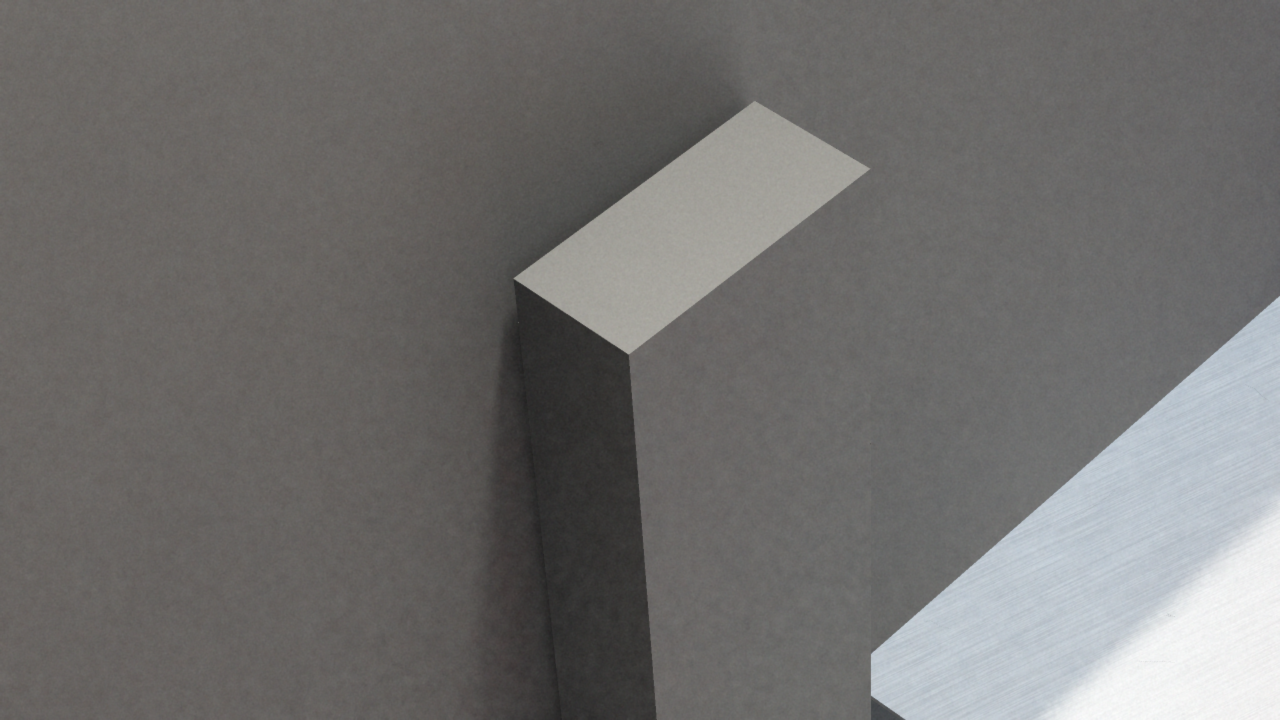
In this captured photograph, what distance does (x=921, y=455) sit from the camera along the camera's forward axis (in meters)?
0.642

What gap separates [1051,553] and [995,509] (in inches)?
6.07

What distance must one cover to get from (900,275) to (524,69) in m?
0.136

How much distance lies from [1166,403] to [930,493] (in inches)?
8.89

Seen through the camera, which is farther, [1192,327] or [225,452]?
[1192,327]

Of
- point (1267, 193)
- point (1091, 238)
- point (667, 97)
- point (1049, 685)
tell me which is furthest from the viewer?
point (1049, 685)

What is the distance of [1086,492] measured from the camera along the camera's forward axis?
2.766 ft

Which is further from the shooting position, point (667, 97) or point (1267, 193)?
point (1267, 193)

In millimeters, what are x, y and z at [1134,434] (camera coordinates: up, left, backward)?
(-20, -130, -857)

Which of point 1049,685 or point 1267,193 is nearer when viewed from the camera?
point 1267,193

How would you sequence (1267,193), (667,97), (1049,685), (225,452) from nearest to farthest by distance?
1. (225,452)
2. (667,97)
3. (1267,193)
4. (1049,685)

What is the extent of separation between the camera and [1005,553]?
830mm

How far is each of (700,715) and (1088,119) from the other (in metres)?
0.143

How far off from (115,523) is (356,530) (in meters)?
0.055

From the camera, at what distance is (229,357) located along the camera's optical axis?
466 mm

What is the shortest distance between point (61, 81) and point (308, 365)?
80 mm

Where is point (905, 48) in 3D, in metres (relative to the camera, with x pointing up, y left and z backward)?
(0.054, -0.046, -0.562)

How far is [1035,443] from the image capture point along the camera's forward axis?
0.678m

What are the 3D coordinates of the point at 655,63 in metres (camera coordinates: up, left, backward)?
(0.046, -0.002, -0.509)

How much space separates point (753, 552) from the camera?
0.553m

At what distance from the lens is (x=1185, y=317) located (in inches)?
27.68

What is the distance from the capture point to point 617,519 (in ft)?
1.726

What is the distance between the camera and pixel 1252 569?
82.2cm
